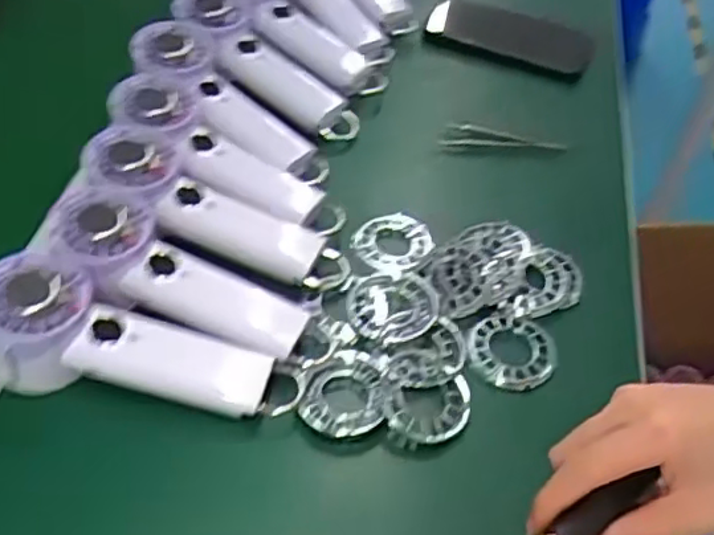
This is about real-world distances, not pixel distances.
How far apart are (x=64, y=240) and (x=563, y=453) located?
1.065ft

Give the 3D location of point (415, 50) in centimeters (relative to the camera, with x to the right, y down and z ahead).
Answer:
(6.0, -22.3, 76.8)

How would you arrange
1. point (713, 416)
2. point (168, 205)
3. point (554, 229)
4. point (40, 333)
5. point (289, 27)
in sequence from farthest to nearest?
point (289, 27)
point (554, 229)
point (168, 205)
point (40, 333)
point (713, 416)

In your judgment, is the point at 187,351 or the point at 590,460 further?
the point at 187,351

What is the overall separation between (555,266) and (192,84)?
1.087 feet

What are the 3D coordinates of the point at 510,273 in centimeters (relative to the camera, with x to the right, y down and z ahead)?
(10.9, 0.4, 53.1)

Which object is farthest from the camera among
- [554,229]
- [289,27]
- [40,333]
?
[289,27]

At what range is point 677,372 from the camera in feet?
4.060

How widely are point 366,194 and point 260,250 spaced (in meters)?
0.122

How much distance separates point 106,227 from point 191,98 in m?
0.165

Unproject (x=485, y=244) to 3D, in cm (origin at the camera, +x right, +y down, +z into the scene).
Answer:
(9.3, -1.7, 54.3)

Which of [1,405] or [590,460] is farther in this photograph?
[1,405]

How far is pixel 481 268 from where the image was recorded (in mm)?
535

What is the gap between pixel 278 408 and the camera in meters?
0.444

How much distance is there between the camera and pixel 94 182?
503 millimetres

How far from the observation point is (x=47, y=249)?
0.461 metres

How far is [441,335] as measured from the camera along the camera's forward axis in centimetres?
50.4

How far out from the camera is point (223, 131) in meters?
0.592

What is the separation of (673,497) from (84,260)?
35.8 cm

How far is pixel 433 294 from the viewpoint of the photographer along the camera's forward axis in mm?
517

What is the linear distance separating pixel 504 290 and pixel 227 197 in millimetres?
209

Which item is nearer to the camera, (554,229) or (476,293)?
(476,293)

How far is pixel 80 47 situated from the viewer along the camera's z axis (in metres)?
1.356
